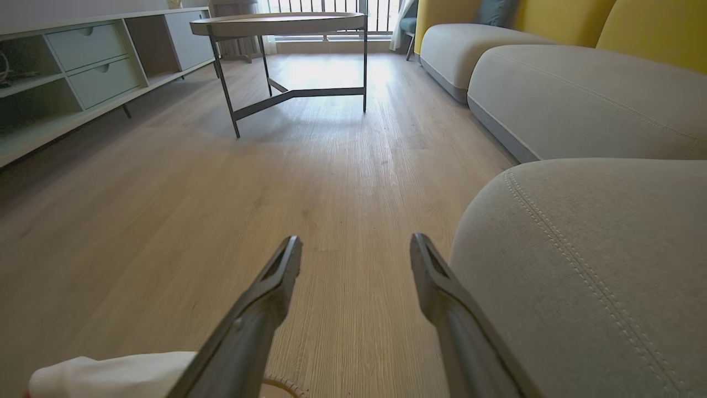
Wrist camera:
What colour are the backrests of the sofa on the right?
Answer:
Mustard yellow
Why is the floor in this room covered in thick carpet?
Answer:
The floor isn't carpeted; it has a smooth, wood-look surface.
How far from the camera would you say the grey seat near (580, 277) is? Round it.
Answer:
Its depth is about 0.22 m.
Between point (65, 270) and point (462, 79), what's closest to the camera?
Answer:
That's point (65, 270).
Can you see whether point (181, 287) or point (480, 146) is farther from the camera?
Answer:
Point (480, 146) is the more distant one.
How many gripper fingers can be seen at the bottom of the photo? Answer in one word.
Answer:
Two
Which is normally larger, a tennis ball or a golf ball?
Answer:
A tennis ball is normally larger than a golf ball.
